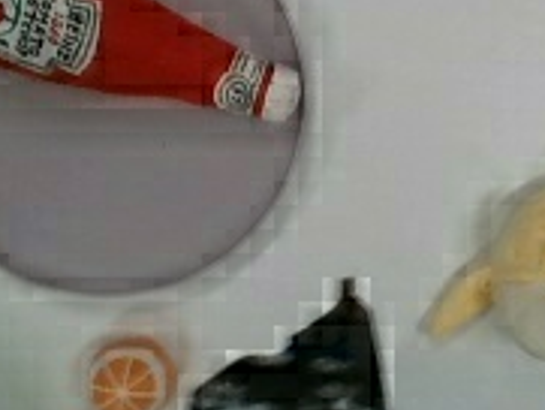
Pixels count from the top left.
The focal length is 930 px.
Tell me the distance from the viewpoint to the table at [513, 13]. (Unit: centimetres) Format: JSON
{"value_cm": 58.4}
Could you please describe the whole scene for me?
A red bottle with a white cap lies on its side on a round grey plate or tray. Below it are a cut orange and a dark, pointed object, and a pale yellow item is partly visible at the right edge. Everything rests on a plain, light-coloured surface.
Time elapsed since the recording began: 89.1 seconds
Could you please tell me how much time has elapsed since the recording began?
89.1 seconds have elapsed since the recording began.
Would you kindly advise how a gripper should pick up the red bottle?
Grip firmly around its body.
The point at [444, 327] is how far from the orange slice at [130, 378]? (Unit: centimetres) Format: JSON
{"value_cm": 20.1}
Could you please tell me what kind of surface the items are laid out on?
A plain, light grey surface.
